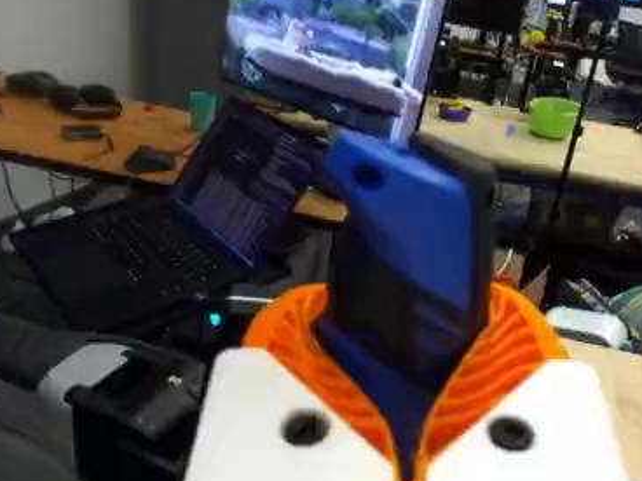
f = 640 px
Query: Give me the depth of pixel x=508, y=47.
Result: Close to 217 inches.
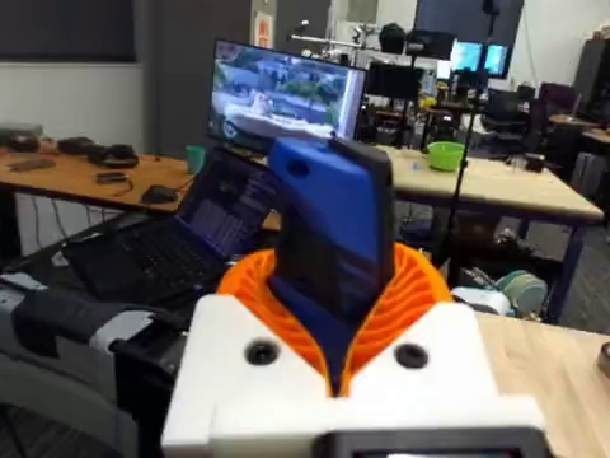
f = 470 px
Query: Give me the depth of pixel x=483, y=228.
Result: Close to 107 inches.
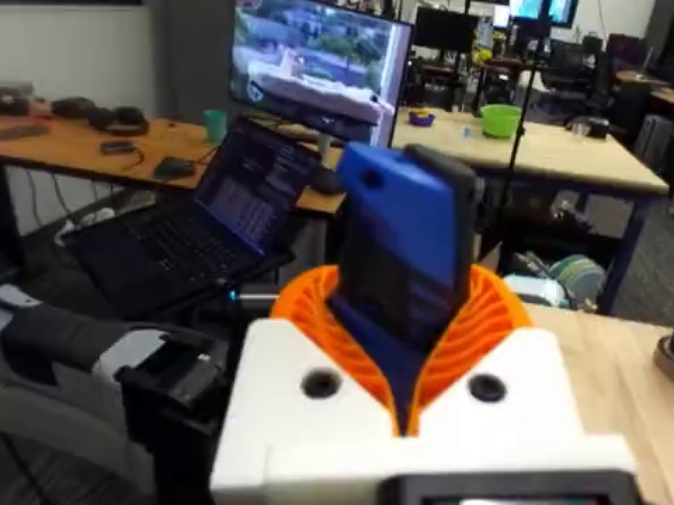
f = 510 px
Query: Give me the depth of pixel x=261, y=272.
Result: Close to 36 inches.
